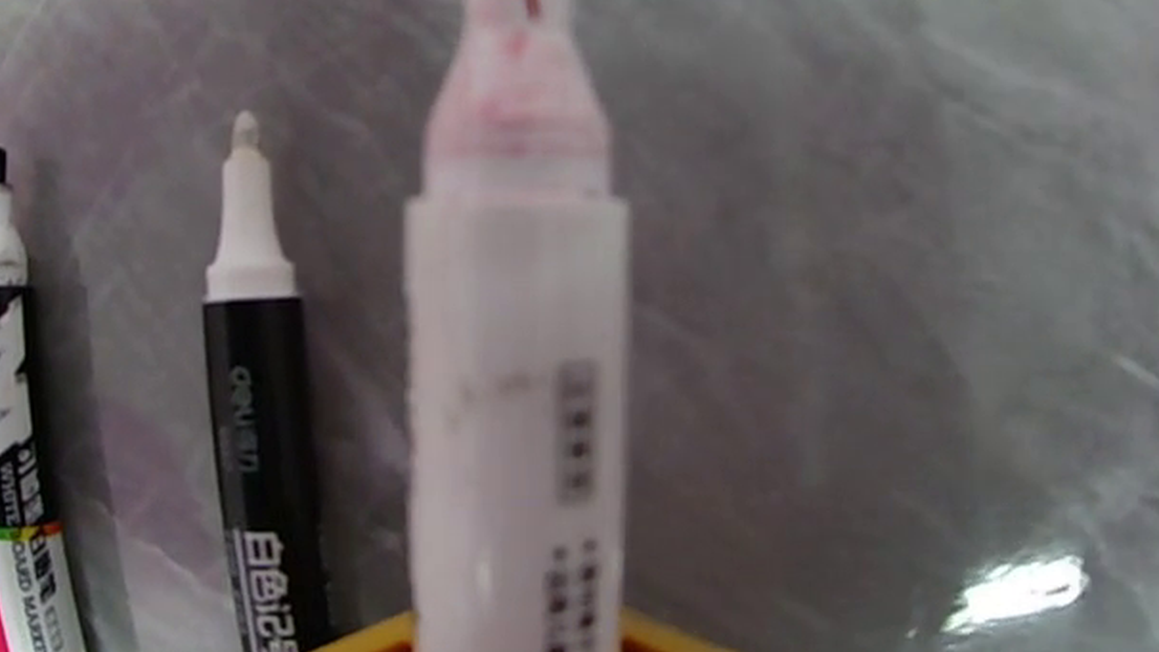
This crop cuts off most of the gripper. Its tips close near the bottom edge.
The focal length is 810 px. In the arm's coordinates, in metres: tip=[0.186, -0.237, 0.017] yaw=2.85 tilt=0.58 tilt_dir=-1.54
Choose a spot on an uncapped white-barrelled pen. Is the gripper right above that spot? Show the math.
Uncapped white-barrelled pen: at (515, 404)
Where the gripper would land: (561, 593)
Gap right in the picture ≈ 0.005 m, after correcting for the viewing angle (in raw pixels, the point is left of the landing spot)
Gap up in the picture ≈ 0.036 m
Picture right, in the arm's axes = (cos(yaw), sin(yaw)) = (cos(2.85), sin(2.85)) = (-0.958, 0.287)
Picture up, in the arm's axes = (-sin(yaw), cos(yaw)) = (-0.287, -0.958)
Move = gap right × picture right + gap up × picture up = 0.005 × (-0.958, 0.287) + 0.036 × (-0.287, -0.958) = (-0.015, -0.033) m
Goal = tip + move = (0.186, -0.237) + (-0.015, -0.033) = (0.171, -0.270) m
Distance to move = √((-0.015)² + (-0.033)²) = 0.036 m
Lined up (within 0.02 m)? 0.036 ≥ 0.02, so no
